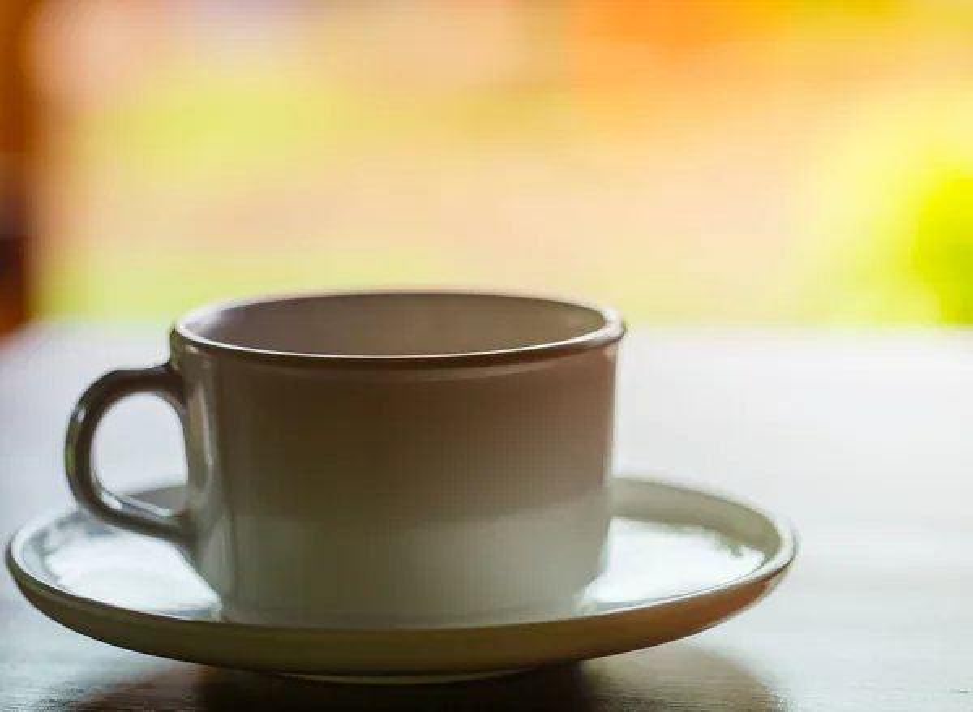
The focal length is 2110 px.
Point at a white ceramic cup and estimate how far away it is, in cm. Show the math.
Position in the image: (383, 453)
Edge pixels: (67, 458), (607, 453)
Size in the image = √((607 − 67)² + (458 − 453)²) = 540 px
Physical size ≈ 9.9 cm
Depth = focal length × physical size ÷ size in the image = 2110 × 9.9 ÷ 540 = 38.7 cm
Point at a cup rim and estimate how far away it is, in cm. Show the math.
Position in the image: (401, 360)
Edge pixels: (171, 334), (625, 331)
Size in the image = √((625 − 171)² + (334 − 331)²) = 454 px
Physical size ≈ 8.5 cm
Depth = focal length × physical size ÷ size in the image = 2110 × 8.5 ÷ 454 = 39.5 cm
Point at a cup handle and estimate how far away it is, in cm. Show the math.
Position in the image: (85, 445)
Edge pixels: (115, 372), (128, 529)
Size in the image = √((128 − 115)² + (529 − 372)²) = 158 px
Physical size ≈ 3.1 cm
Depth = focal length × physical size ÷ size in the image = 2110 × 3.1 ÷ 158 = 41.4 cm
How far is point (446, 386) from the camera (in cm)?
37.8
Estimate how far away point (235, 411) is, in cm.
39.1
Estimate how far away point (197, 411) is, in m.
0.407
